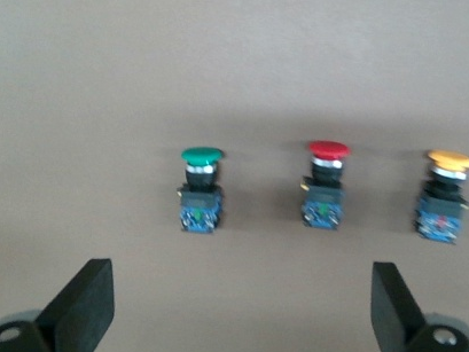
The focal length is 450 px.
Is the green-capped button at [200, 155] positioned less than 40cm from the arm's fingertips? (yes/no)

Yes

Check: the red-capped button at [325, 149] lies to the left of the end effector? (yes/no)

No

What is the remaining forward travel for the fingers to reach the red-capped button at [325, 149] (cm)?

24.6cm ahead.

